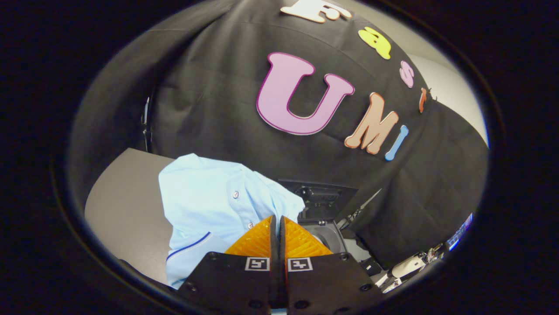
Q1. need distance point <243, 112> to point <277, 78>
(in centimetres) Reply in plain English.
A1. The distance of point <243, 112> from point <277, 78> is about 17.3 centimetres.

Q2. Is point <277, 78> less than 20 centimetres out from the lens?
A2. No

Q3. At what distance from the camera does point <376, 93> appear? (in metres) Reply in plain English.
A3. The range from the camera to point <376, 93> is 0.458 metres.

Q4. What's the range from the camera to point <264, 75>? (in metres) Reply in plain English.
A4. From where the picture was taken, point <264, 75> is about 0.377 metres away.

